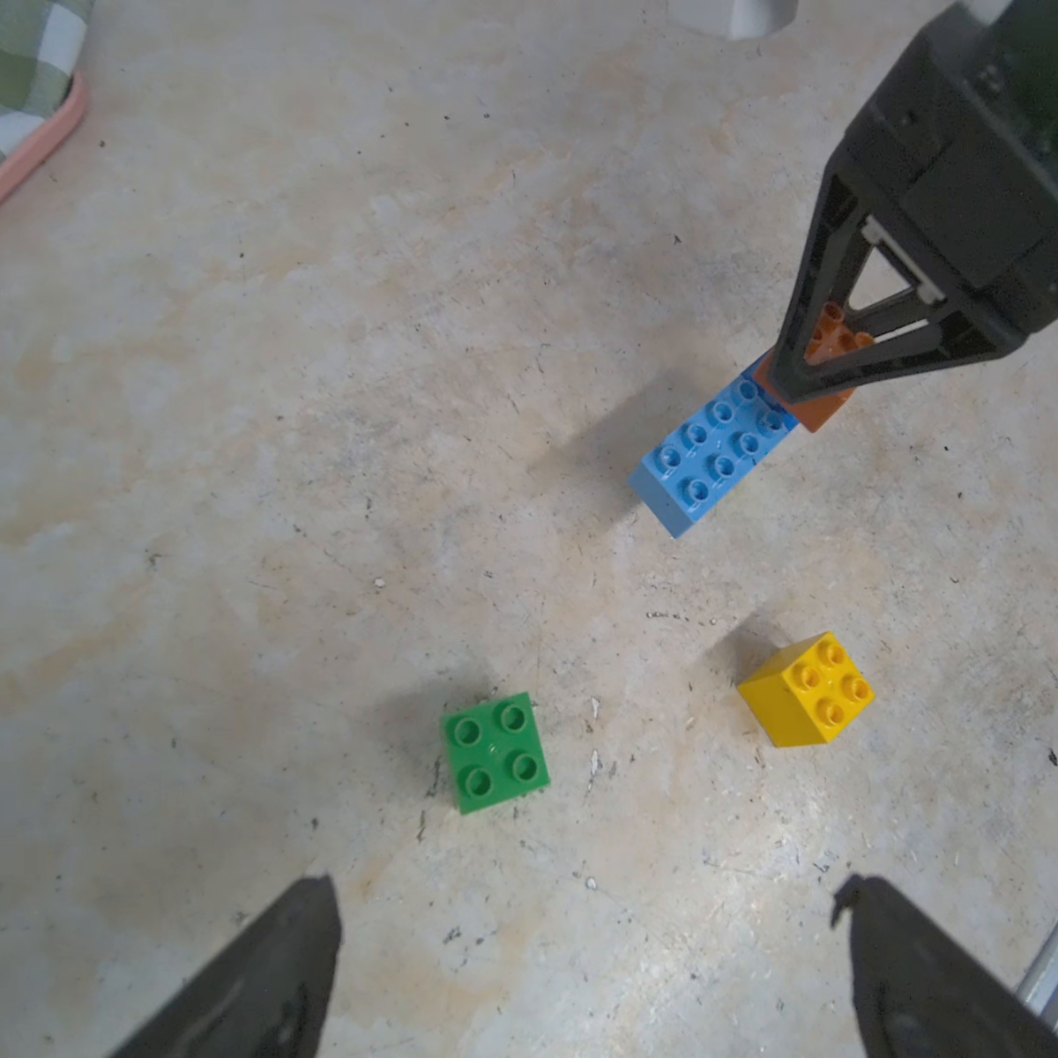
- the loose green brick located at (495, 750) real width: 0.03 m
- Distance (the counter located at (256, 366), the yellow brick located at (804, 689)): 0.27 m
- farther from viewpoint the loose green brick located at (495, 750) vs the yellow brick located at (804, 689): the yellow brick
